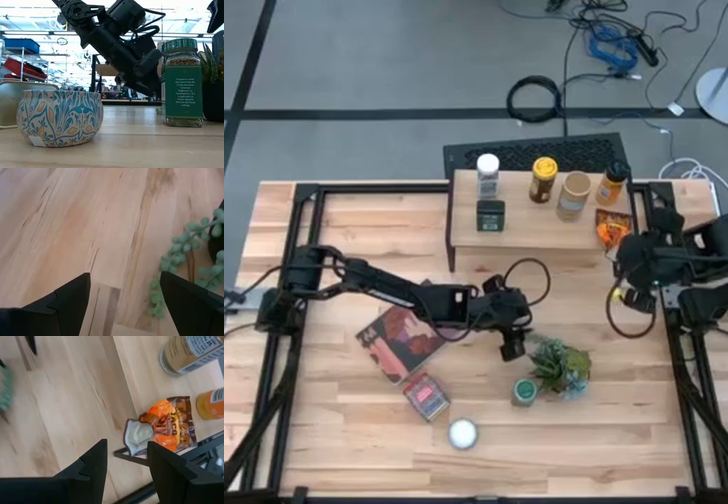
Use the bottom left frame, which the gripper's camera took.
Operator: how much further does the gripper need to advance to be level with the flat orange packet at x=165, y=429
Robot: 82 millimeters
Operator: Say whether the flat orange packet at x=165, y=429 is left of the gripper.
Robot: No
